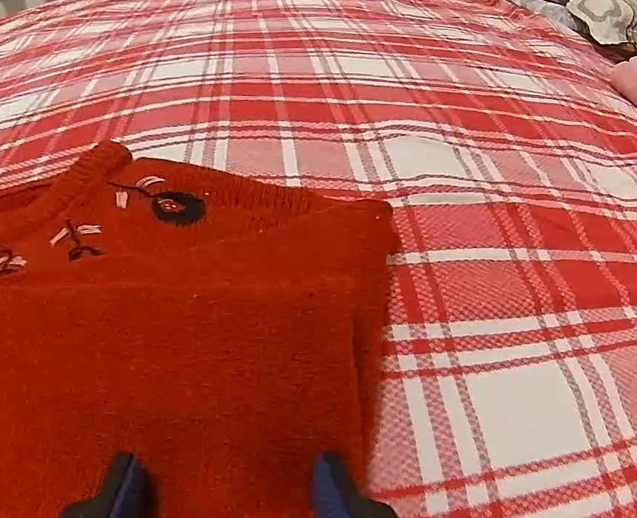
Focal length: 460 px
From the viewpoint of this photo, point (x=112, y=150) is 0.231 metres away.
Along the optical axis, point (x=417, y=70) is offset behind point (x=249, y=455) by 0.258 metres.
Between point (x=217, y=487) and point (x=396, y=356), the one that comes first in depth is point (x=217, y=487).
From the camera's viewpoint, the closer of point (x=216, y=187) and point (x=281, y=293) is point (x=281, y=293).
The Euclidean distance from point (x=112, y=150) to point (x=417, y=70) measures 0.266 metres.
